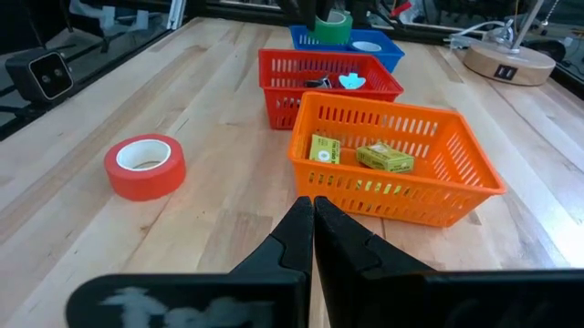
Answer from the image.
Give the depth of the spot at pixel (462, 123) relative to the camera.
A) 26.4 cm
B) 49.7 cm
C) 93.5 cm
A
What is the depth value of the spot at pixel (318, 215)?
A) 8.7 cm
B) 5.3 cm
A
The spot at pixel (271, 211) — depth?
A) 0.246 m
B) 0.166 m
A
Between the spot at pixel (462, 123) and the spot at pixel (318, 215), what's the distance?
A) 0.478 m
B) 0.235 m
B
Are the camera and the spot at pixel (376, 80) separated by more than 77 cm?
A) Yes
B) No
B
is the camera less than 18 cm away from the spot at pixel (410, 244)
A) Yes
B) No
B
